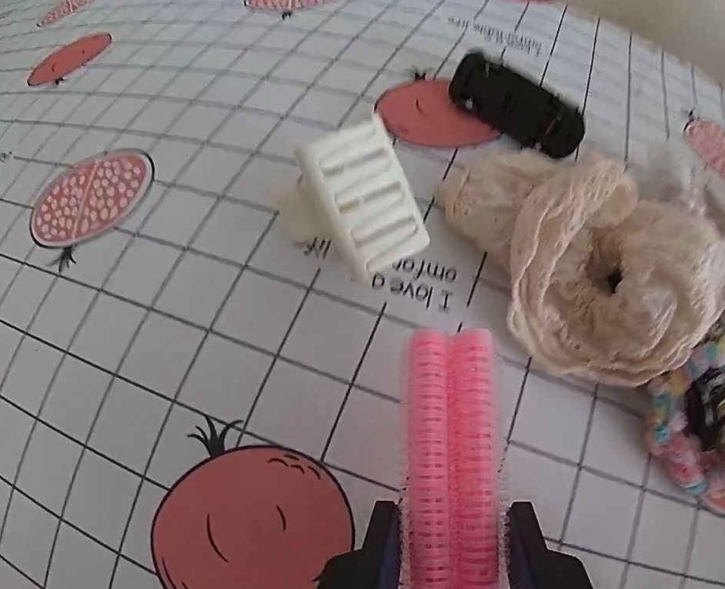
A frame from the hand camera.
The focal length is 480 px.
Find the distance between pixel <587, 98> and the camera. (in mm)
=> approximately 254 mm
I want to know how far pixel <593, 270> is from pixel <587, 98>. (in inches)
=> approximately 6.1 in
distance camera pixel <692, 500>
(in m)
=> approximately 0.139 m
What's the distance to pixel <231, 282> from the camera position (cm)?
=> approximately 18.0 cm
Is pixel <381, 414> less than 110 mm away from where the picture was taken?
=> no
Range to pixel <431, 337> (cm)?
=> approximately 11.9 cm
